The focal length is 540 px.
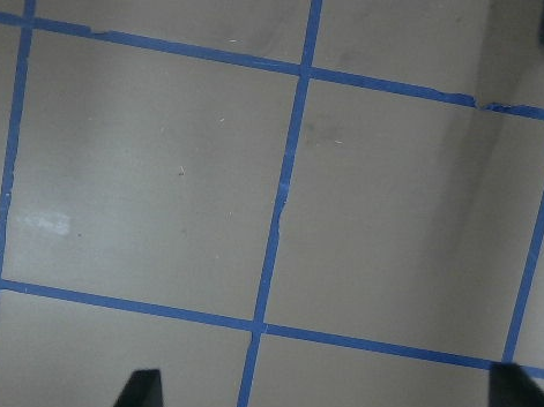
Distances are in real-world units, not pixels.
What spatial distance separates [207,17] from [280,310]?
27.1 centimetres

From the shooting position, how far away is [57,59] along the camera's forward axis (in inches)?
18.33

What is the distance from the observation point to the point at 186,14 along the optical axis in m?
0.458

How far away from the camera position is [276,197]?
484 mm

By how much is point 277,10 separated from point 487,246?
0.284 metres

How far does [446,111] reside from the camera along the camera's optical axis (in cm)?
47.0

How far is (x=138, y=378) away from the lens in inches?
5.53

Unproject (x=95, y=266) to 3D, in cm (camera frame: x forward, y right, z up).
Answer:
(49.6, -16.2, -5.8)

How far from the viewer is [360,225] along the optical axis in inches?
19.19

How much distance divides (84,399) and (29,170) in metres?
0.223

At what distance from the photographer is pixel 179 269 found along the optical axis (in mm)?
496

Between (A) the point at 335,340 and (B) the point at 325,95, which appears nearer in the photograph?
(B) the point at 325,95

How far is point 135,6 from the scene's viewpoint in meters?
0.458

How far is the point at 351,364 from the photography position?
509mm

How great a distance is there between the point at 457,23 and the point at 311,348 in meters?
0.322

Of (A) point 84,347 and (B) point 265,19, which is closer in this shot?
(B) point 265,19

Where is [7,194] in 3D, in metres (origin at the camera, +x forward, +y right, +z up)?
(0.486, -0.238, 0.008)

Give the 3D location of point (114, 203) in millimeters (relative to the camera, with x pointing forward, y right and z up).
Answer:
(486, -141, 0)

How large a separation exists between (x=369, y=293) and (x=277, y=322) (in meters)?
0.089

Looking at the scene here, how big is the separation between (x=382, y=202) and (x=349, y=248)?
0.171 feet
